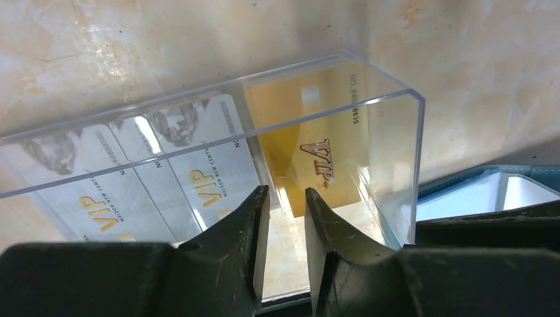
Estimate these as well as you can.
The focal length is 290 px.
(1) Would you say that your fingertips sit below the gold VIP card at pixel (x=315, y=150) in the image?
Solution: yes
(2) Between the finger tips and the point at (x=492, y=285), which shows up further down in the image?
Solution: the point at (x=492, y=285)
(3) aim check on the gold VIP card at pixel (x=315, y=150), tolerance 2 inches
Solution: yes
